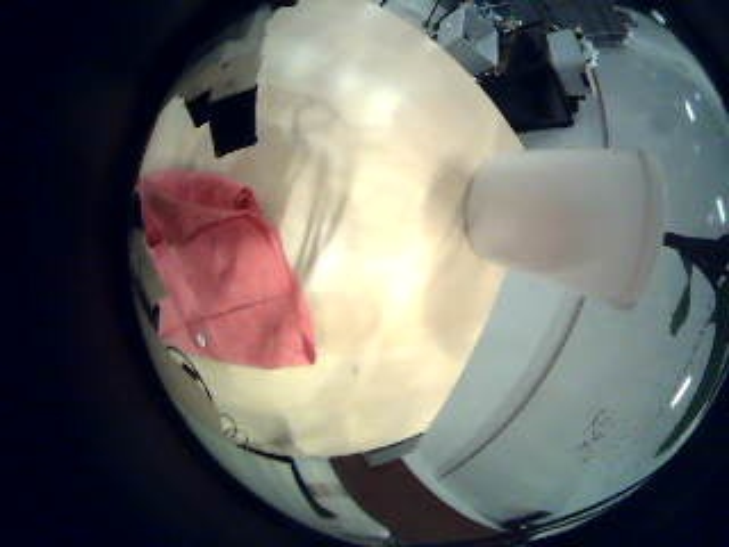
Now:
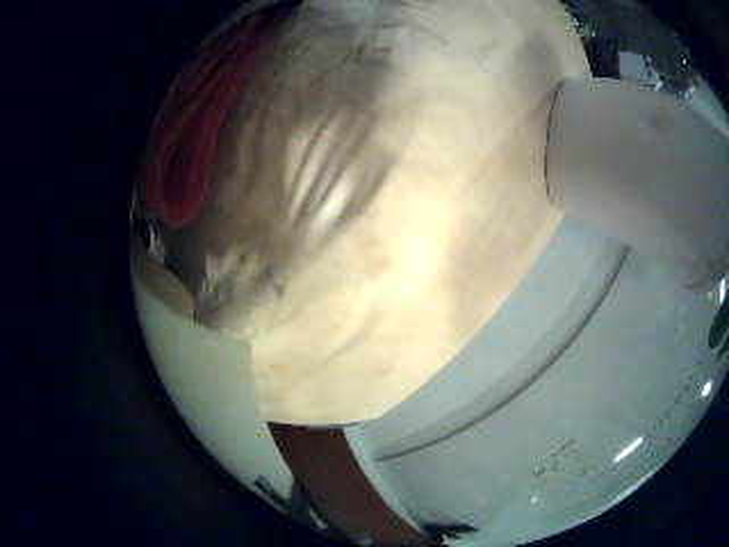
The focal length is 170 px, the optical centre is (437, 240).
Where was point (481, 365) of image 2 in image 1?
[503, 366]
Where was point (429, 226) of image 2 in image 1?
[410, 319]
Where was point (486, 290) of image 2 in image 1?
[462, 326]
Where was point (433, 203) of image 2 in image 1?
[408, 311]
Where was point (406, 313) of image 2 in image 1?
[414, 355]
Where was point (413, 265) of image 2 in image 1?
[409, 335]
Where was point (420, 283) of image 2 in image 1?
[416, 341]
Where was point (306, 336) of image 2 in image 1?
[368, 381]
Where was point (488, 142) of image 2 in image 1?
[425, 271]
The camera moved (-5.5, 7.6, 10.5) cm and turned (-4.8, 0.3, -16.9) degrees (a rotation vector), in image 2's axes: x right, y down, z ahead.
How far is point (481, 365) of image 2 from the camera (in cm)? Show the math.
Same point in image 1: (503, 366)
Lens distortion: too large to triangulate
Depth by eye ≈ 58.7 cm
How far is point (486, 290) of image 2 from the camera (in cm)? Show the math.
Same point in image 1: (462, 326)
Lens distortion: small
Without the rotation = (462, 326) rotated by (4.8, -0.3, 16.9) degrees = (437, 312)
Parallax in x = 437 − 486 = -49 px
Pixels from centre = 437 − 437 = 0 px
Depth = (focal length × move right − pixels from centre × move ahead) ÷ parallax = (170 × (-5.5) − 0 × 10.5) ÷ (-49) = (-935 − 0) ÷ (-49) = -935 ÷ (-49) = 19.1 cm
